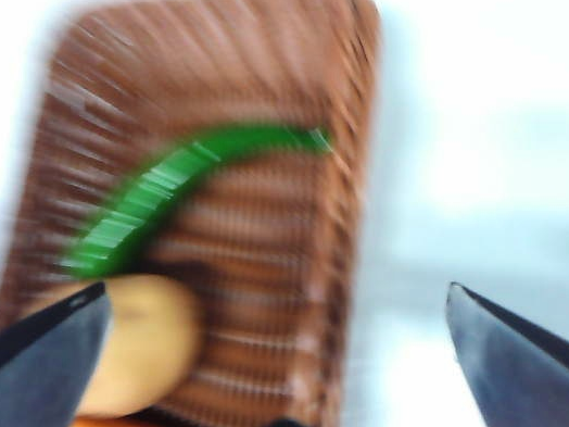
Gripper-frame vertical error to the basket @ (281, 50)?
5.3 cm up
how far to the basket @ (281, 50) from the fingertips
16.6 cm
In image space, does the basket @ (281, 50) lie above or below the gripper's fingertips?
above
